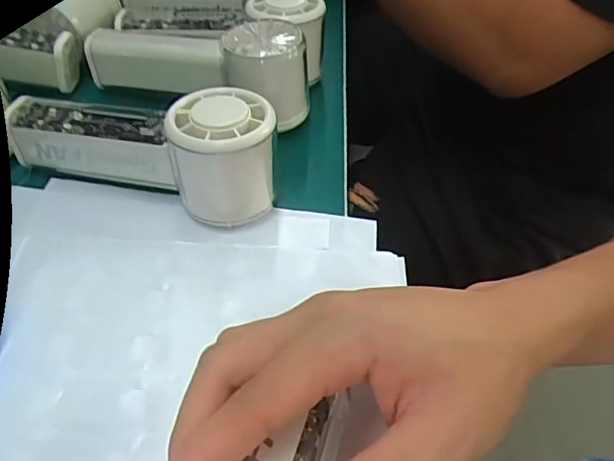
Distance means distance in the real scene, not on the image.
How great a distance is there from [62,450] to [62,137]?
168 mm

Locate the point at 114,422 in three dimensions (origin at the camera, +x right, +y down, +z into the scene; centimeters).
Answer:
(-7.7, 7.7, 21.0)

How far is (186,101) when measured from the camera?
27.7 cm

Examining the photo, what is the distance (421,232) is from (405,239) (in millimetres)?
21

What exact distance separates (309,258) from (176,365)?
3.51 inches

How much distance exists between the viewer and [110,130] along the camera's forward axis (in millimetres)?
289

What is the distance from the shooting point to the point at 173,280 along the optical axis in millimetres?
263

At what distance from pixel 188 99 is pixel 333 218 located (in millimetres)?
105

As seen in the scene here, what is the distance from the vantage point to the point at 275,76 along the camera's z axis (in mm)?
336

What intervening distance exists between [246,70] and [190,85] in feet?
0.172

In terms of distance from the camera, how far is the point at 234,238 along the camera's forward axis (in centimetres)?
28.6

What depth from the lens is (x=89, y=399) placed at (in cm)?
21.6

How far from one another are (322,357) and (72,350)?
0.418 feet

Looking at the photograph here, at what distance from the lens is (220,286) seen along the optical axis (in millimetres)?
264

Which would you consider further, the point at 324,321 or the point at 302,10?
the point at 302,10

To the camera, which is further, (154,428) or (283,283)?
(283,283)

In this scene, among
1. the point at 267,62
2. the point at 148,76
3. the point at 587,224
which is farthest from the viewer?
the point at 587,224

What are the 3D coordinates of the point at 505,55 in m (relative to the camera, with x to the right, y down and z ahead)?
(0.162, -0.143, 0.426)

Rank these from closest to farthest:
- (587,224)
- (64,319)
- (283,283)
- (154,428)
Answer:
(154,428) < (64,319) < (283,283) < (587,224)

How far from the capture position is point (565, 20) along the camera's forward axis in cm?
39.7

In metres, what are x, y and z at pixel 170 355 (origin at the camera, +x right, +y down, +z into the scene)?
(-0.061, 0.056, 0.234)

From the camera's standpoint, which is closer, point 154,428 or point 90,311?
point 154,428

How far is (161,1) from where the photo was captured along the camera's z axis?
0.422 m
